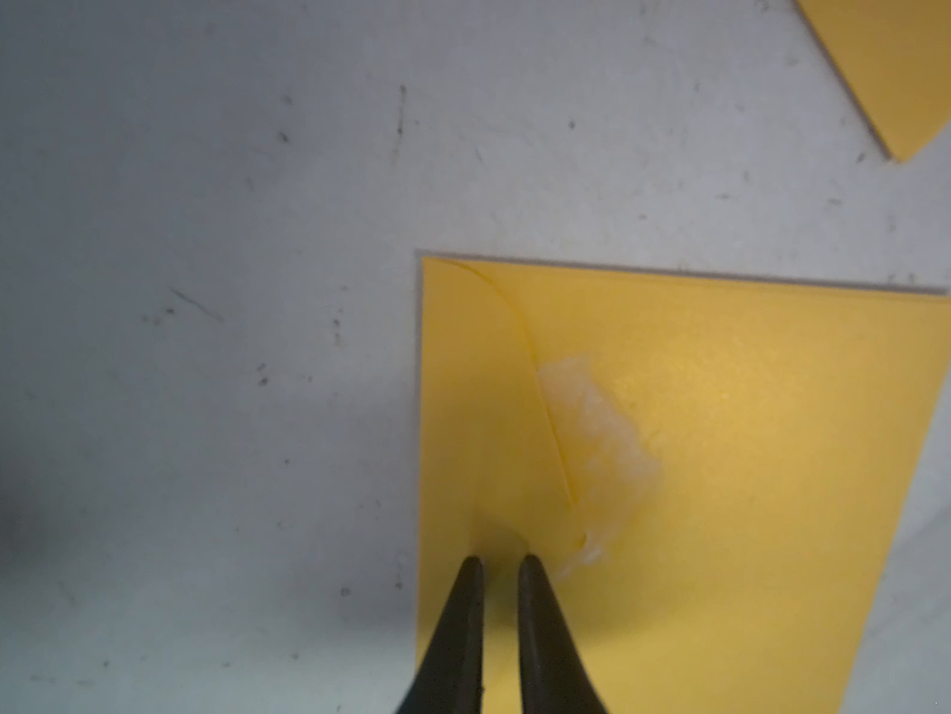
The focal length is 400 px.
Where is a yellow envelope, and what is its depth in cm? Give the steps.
Position in the image: (717, 463)
Opposite edges: (419, 482), (898, 518)
Size in the image = sqrt((898 - 419)^2 + (518 - 482)^2) = 480 px
True size: about 11.0 cm
Distance = focal length * true size / size in the image = 400 * 11.0 / 480 = 9.2 cm
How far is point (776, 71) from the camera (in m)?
0.074
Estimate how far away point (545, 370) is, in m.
0.086
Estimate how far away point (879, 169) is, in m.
0.077
